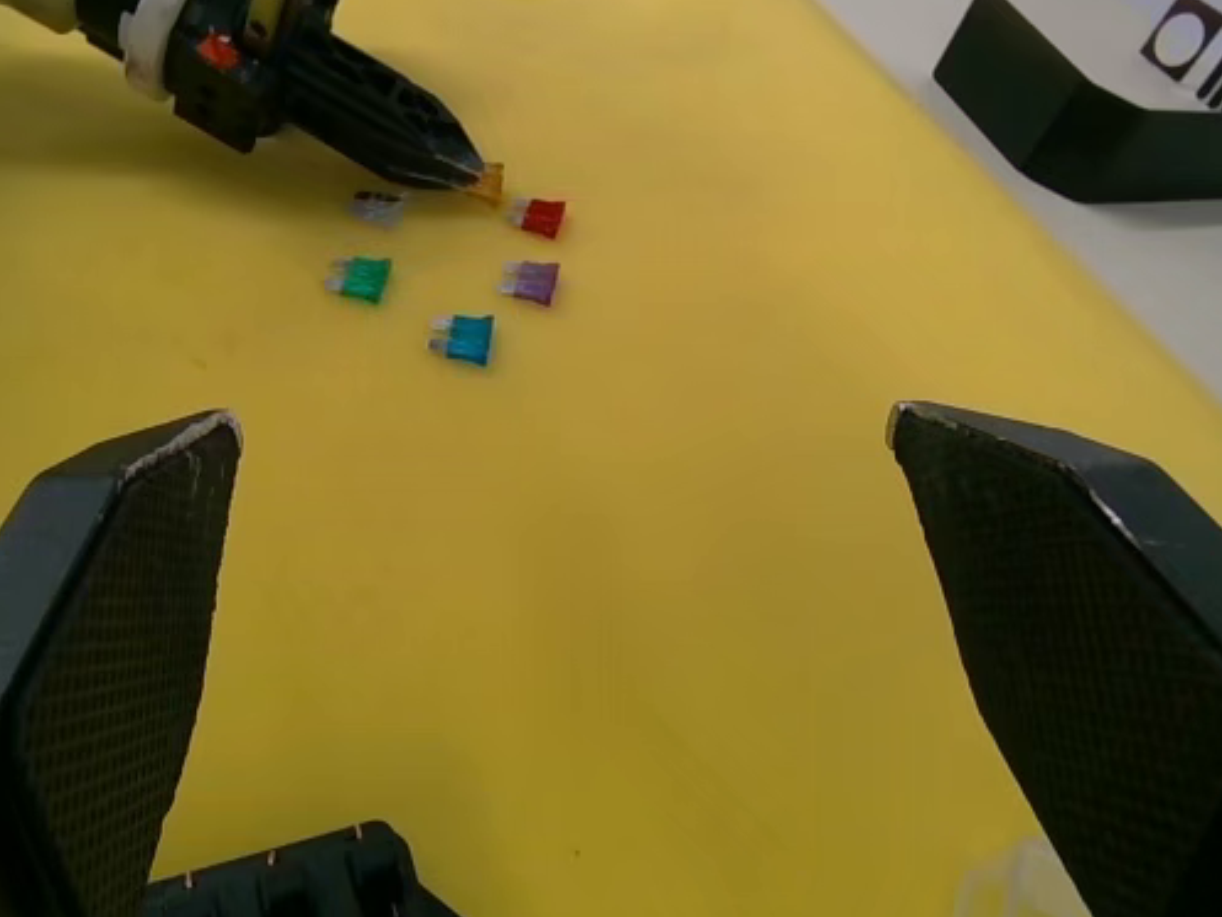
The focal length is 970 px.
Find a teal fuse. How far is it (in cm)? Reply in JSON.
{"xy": [463, 335], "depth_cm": 30.3}
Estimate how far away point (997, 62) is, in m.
0.531
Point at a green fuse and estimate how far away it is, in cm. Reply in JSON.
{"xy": [355, 279], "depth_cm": 31.2}
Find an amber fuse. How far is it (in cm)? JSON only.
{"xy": [483, 183], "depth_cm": 36.0}
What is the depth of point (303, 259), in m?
0.319
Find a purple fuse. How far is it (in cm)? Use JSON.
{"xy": [532, 283], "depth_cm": 33.0}
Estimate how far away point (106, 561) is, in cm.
6.8
